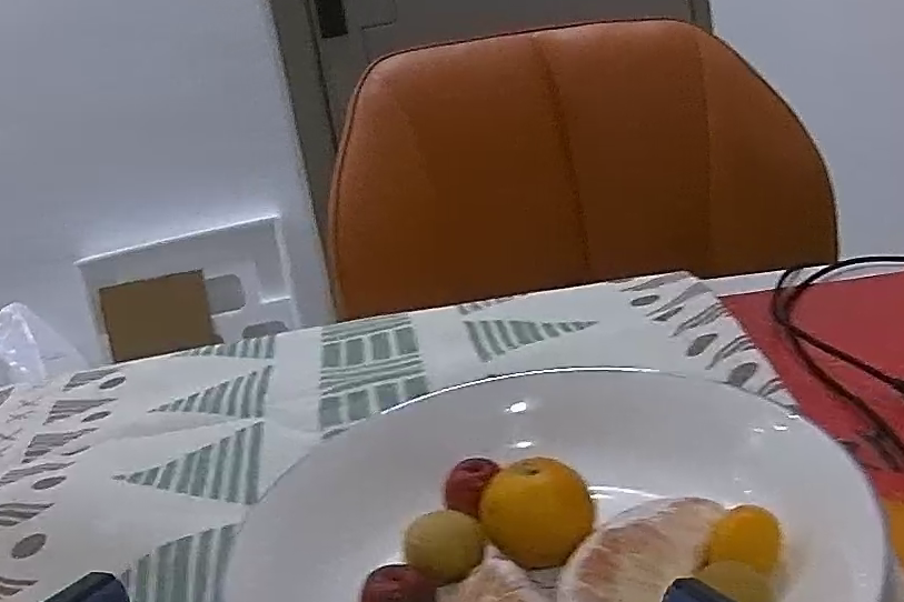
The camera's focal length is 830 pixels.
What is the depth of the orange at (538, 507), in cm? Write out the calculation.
Actual size ~ 3.6 cm
Opposite edges: (501, 551), (571, 469)
Apparent size = sqrt((571 - 501)**2 + (551 - 469)**2) = 108 px
Depth = focal length * actual size / apparent size = 830 * 3.6 / 108 = 27.7 cm
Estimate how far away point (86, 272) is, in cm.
169.1
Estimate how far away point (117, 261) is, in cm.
168.6
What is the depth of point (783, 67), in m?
1.251
